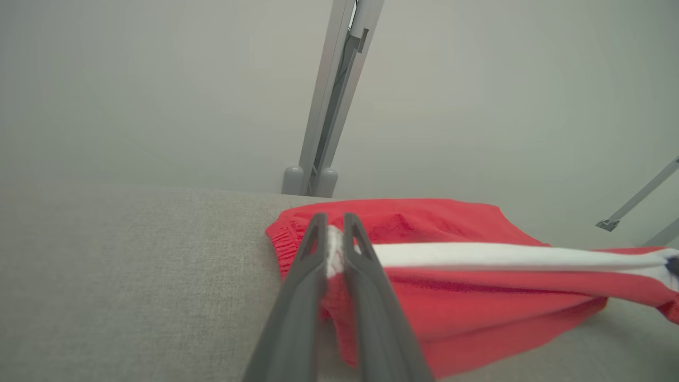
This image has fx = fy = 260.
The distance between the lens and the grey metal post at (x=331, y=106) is four hundred eighty-five millimetres.
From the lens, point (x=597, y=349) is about two hundred millimetres away.
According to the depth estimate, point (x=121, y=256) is one hundred forty-nine millimetres from the camera.
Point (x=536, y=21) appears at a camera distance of four hundred thirty-five millimetres.
